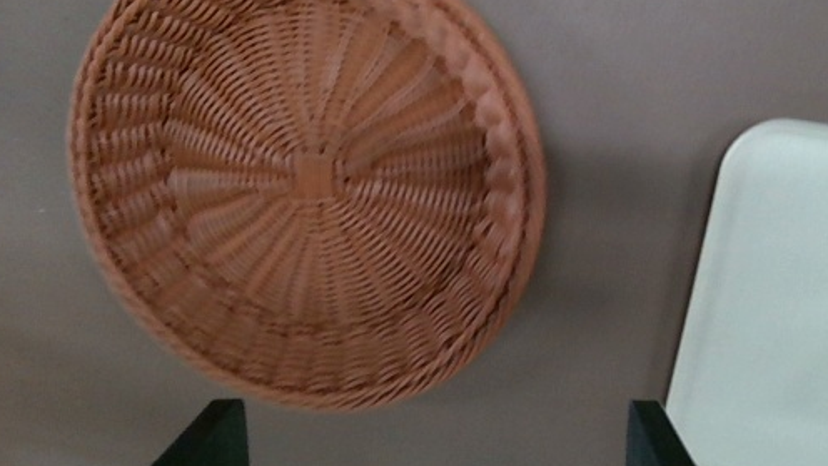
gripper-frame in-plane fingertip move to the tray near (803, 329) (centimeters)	right by 21.7; down by 7.2
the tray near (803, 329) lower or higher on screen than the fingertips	higher
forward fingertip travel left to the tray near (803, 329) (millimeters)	246
